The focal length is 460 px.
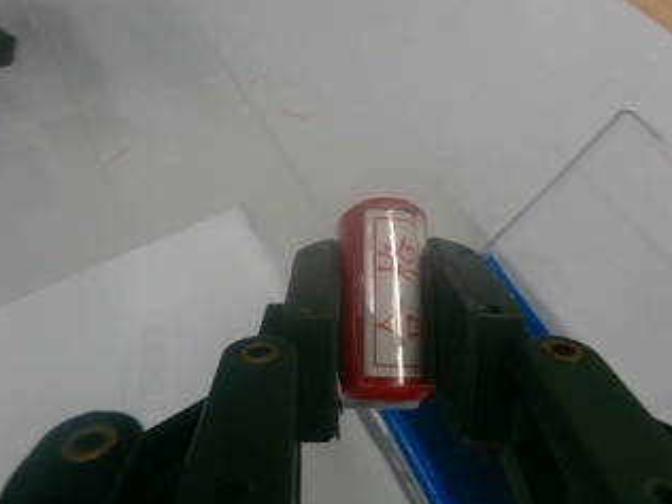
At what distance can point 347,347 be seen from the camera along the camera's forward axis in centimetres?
9.1

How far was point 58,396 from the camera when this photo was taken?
19.0 cm

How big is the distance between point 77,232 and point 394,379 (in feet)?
0.669

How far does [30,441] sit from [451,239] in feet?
0.674

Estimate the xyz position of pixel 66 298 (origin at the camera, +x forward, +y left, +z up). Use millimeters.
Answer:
(212, 124, -22)

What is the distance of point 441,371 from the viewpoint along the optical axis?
86 millimetres

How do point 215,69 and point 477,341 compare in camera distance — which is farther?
point 215,69

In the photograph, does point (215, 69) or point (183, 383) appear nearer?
point (183, 383)

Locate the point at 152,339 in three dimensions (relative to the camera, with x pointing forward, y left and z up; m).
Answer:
(0.204, 0.081, -0.039)

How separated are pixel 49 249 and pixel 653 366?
291mm

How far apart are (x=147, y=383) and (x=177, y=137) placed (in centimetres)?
14.1

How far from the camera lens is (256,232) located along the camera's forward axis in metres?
0.234

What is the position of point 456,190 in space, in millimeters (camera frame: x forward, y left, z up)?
(253, -66, 34)

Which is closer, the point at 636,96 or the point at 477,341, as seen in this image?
the point at 477,341

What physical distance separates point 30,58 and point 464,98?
273mm

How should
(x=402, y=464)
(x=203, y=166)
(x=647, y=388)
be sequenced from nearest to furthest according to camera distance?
1. (x=402, y=464)
2. (x=647, y=388)
3. (x=203, y=166)

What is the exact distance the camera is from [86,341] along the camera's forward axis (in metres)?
0.202

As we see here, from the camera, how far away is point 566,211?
24.8cm

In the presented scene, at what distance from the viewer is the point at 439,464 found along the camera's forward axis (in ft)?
0.562

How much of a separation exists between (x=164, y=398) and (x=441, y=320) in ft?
0.480

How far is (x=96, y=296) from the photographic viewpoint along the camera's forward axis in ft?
0.699

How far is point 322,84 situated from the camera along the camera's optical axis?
0.952 feet

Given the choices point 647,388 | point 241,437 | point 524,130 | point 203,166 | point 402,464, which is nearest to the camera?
point 241,437
